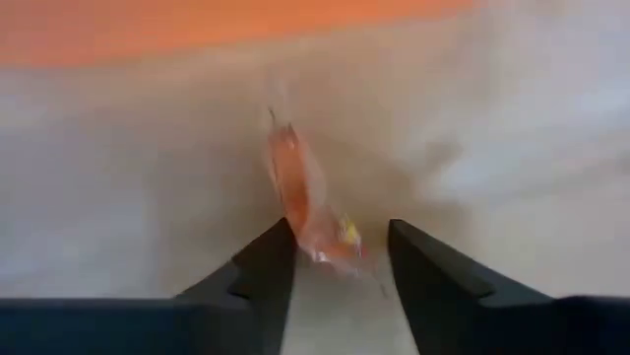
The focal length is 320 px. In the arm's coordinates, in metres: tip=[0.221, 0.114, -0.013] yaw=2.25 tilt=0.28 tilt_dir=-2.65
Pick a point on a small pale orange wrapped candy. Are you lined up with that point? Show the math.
Small pale orange wrapped candy: at (307, 208)
Where the gripper would land: (346, 235)
Offset right in the picture ≈ -0.014 m
Offset up in the picture ≈ 0.010 m
Picture right, in the arm's axes = (cos(yaw), sin(yaw)) = (cos(2.25), sin(2.25)) = (-0.628, 0.778)
Picture up, in the arm's axes = (-sin(yaw), cos(yaw)) = (-0.778, -0.628)
Move = offset right * picture right + offset up * picture up = -0.014 * (-0.628, 0.778) + 0.010 * (-0.778, -0.628) = (0.001, -0.017) m
Target = tip + move = (0.221, 0.114) + (0.001, -0.017) = (0.222, 0.097) m
Length of the move = sqrt(0.001^2 + (-0.017)^2) = 0.017 m
Lined up (within 0.02 m)? 0.017 < 0.02, so yes
